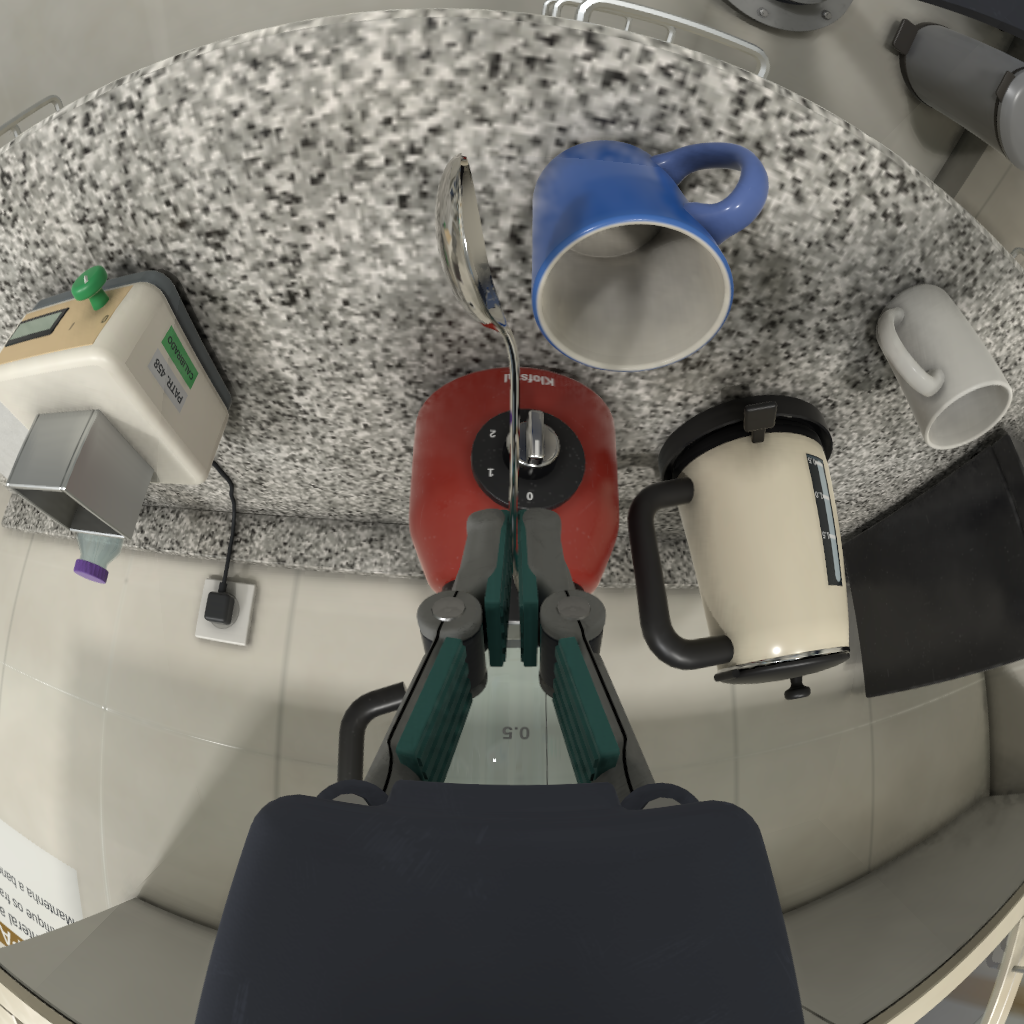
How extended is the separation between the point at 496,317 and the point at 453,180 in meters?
0.04

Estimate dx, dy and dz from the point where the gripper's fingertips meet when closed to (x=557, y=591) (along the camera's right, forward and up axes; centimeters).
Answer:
(1.0, -2.9, -0.3)

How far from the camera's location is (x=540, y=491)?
10.64 inches

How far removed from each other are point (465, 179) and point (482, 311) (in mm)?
37

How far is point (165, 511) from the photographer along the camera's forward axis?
54.3 centimetres

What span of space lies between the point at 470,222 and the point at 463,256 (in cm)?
2.6

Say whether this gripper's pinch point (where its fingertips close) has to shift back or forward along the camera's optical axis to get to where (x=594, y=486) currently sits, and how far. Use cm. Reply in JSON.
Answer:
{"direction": "forward", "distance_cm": 15.7}

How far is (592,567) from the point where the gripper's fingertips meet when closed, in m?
0.17

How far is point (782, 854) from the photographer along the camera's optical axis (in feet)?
1.45

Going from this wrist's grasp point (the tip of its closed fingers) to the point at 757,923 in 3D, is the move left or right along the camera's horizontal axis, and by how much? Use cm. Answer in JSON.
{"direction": "right", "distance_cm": 2.7}

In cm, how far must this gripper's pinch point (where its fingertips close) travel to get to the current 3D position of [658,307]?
14.8

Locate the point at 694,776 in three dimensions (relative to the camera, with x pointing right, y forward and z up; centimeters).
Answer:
(24.1, 49.5, -35.0)

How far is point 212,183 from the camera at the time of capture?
0.547 ft

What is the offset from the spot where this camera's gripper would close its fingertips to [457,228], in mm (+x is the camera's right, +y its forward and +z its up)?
(-12, -54, 76)

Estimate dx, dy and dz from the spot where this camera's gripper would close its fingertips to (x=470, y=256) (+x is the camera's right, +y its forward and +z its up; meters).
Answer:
(-0.011, -0.031, 0.083)

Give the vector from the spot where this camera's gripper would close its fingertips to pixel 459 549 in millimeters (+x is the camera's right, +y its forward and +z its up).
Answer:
(-33, 144, -7)

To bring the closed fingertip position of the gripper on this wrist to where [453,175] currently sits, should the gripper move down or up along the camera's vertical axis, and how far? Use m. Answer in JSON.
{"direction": "up", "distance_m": 0.089}

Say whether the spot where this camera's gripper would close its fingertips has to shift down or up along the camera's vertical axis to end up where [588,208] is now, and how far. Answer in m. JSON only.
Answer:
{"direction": "up", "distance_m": 0.123}

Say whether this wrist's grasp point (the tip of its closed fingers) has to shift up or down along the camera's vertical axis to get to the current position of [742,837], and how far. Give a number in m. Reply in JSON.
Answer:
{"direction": "down", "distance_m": 0.024}

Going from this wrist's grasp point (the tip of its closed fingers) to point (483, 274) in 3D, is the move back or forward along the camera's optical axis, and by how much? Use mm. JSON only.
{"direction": "back", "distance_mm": 27}
